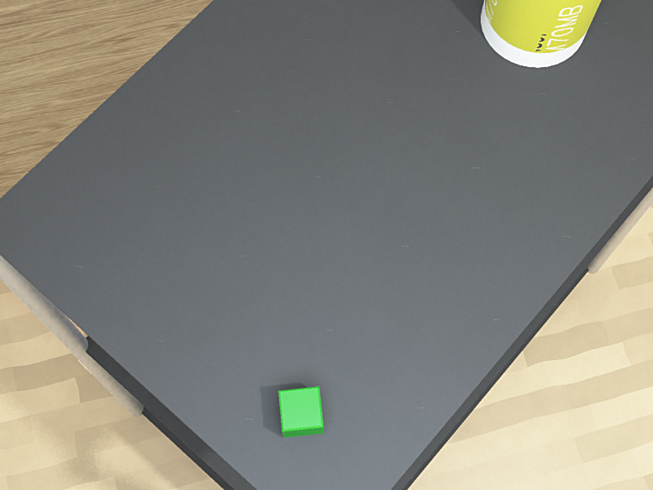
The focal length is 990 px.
Q1. Checking: how far is the block at column 300, row 412 from my camera right now?
[1] 14.6cm
[2] 47.7cm
[3] 21.7cm
[4] 32.1cm
A1. 2

Q2. distance camera the point at column 644, row 191
[1] 175.8cm
[2] 17.4cm
[3] 81.3cm
[4] 37.6cm
A2. 3

Q3. Of the point at column 441, row 138 and the point at column 21, row 30, which one is farther from the camera?
[1] the point at column 441, row 138
[2] the point at column 21, row 30
A3. 2

Q4. Work out how far the point at column 21, row 287 is from the camera's viewpoint.
[1] 61.0cm
[2] 130.2cm
A4. 1

Q5. Is the point at column 473, row 77 more distant from the camera than 100cm?
[1] Yes
[2] No
A5. 2

Q6. what is distance of the point at column 424, row 77 to the camera
[1] 86.8cm
[2] 56.3cm
A6. 2

Q7. How much distance separates the camera from the point at column 646, row 155?
[1] 54.7cm
[2] 39.0cm
A7. 1

